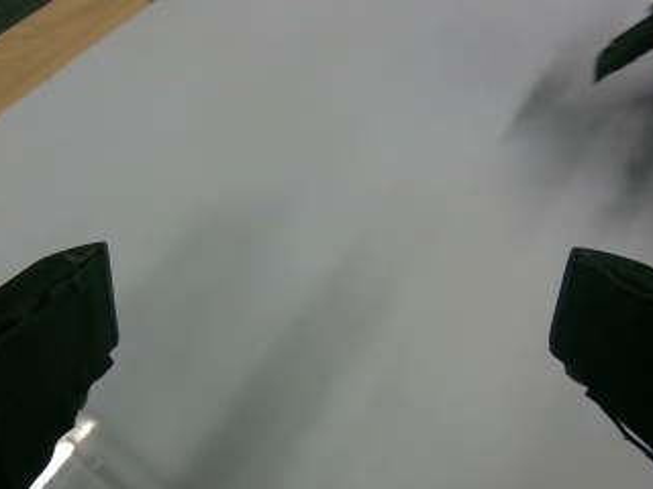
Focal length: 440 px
Input: Need to know the nearer one: the spot at pixel (303, 98) or the spot at pixel (176, 373).
Output: the spot at pixel (176, 373)
Input: Work out how far the spot at pixel (121, 259) is from the camera's viewpoint.
Output: 0.256 m
Input: Determine whether the spot at pixel (619, 349) is positioned farther from the camera than the spot at pixel (147, 180). Reply YES or NO.
Output: NO
Input: Quick sanity check: the spot at pixel (164, 278) more than 0.38 m out from the camera? Reply YES or NO.
Output: NO
